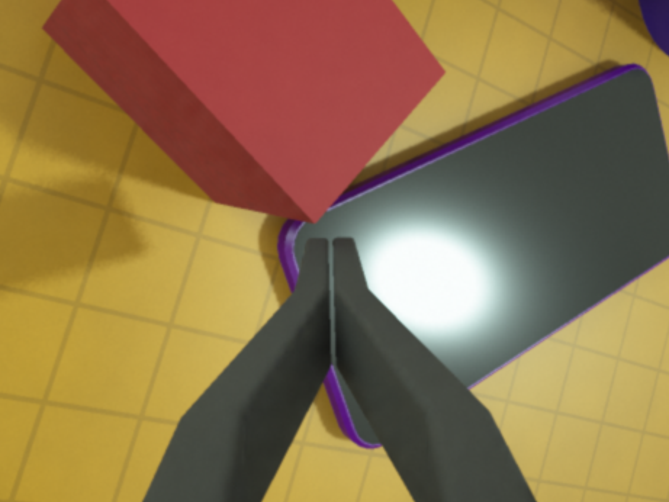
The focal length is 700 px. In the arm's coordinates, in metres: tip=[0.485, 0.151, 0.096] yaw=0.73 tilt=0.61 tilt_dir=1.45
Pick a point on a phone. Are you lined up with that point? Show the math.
Phone: at (507, 228)
Going straight down, the gripper lands at: (252, 250)
Error right in the image ≈ 0.083 m
Error up in the image ≈ 0.000 m
Image right, in the arm's axes = (cos(yaw), sin(yaw)) = (cos(0.73), sin(0.73)) = (0.745, 0.667)
Image up, in the arm's axes = (-sin(yaw), cos(yaw)) = (-0.667, 0.745)
Move = error right · image right + error up · image up = 0.083 · (0.745, 0.667) + 0.000 · (-0.667, 0.745) = (0.062, 0.055) m
Target = tip + move = (0.485, 0.151) + (0.062, 0.055) = (0.547, 0.206) m
Length of the move = √(0.062² + 0.055²) = 0.083 m
Lined up (within 0.02 m)? 0.083 ≥ 0.02, so no
